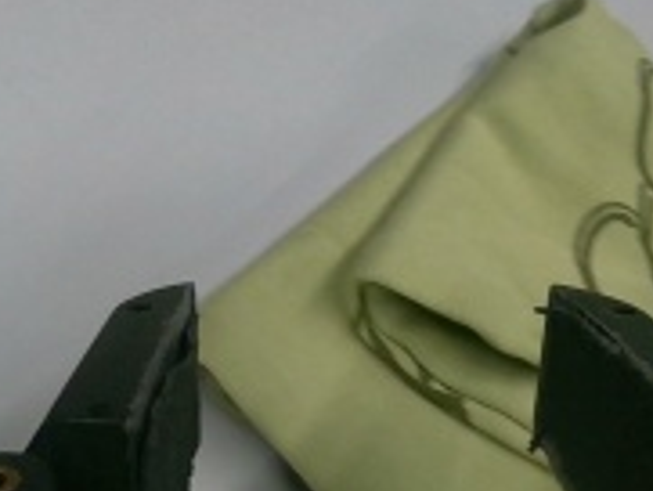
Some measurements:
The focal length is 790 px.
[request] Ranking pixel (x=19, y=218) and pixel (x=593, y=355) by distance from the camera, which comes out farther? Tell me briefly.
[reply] Pixel (x=19, y=218) lies farther out.
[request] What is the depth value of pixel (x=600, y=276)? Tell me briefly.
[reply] I'd say 16.0 centimeters.
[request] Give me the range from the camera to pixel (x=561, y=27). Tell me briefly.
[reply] 18.1 centimeters from the camera.
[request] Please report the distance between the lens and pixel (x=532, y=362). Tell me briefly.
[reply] About 14.2 centimeters from the camera.
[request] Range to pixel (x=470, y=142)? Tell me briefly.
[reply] 16.7 centimeters or so.
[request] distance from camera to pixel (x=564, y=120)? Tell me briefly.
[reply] Depth: 17.1 centimeters.
